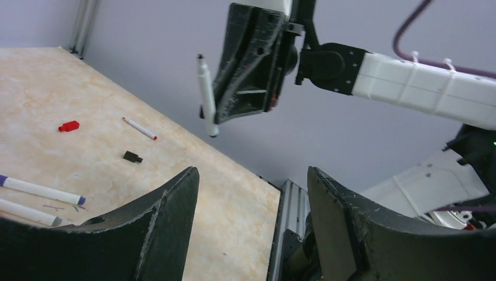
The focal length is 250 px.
False or true: from the camera, it is false that the red cap at (69, 126) is right of the white marker at (207, 95)? -> true
Would shifting the gripper slightly leftward, as seen by the camera, bring it nearer to the red cap at (69, 126)? -> yes
If this photo were rotated 180 degrees, which side of the white marker at (207, 95) would the white-barrelled marker at (13, 208) be on: right or left? -> right
